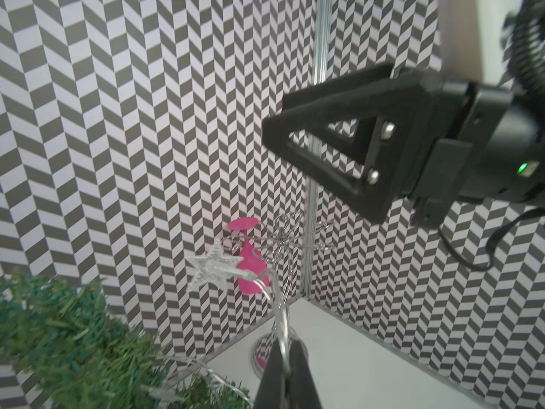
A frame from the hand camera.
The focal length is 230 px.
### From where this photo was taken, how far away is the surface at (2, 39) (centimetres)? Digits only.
29.8

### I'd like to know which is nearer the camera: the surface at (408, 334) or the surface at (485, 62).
surface at (485, 62)

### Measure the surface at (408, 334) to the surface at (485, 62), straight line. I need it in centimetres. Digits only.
74.3

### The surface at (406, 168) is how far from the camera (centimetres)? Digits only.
11.0

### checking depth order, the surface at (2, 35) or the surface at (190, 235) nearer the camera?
surface at (2, 35)

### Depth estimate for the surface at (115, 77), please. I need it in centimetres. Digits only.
38.0

